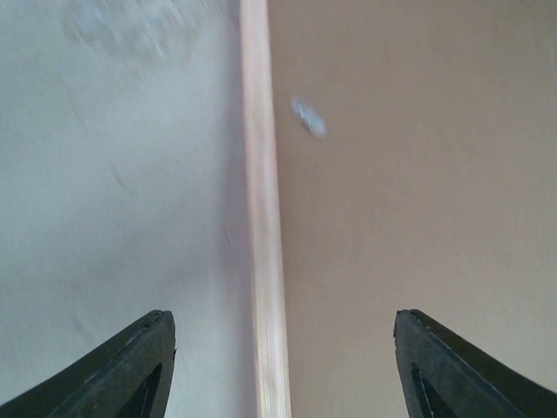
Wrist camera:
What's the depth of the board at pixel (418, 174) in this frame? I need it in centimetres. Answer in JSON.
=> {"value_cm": 19.4}
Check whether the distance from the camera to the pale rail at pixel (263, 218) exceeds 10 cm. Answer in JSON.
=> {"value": true}
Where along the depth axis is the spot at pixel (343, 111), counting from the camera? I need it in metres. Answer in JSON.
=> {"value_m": 0.199}
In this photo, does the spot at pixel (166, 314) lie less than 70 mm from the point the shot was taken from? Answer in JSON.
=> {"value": false}
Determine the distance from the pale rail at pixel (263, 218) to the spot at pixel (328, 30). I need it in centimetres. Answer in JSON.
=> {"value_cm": 12.5}
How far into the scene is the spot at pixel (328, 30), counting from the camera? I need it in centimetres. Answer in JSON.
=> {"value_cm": 20.9}
